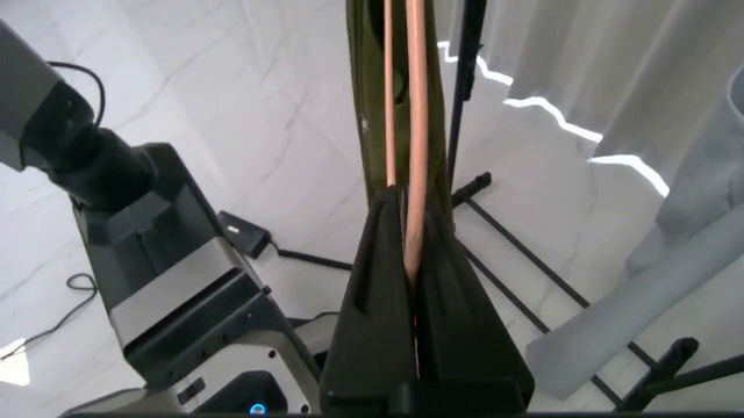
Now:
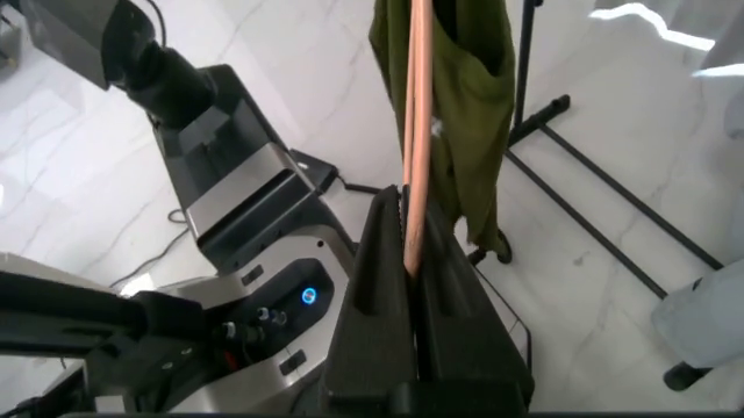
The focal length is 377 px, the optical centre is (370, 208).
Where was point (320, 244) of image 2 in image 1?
[271, 354]
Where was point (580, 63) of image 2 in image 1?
[497, 144]
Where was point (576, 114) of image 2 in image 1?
[497, 189]
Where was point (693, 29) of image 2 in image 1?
[585, 123]
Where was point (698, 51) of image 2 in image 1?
[590, 142]
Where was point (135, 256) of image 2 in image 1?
[17, 330]
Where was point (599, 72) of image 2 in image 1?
[513, 153]
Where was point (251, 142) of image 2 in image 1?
[195, 233]
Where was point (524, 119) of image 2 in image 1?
[453, 190]
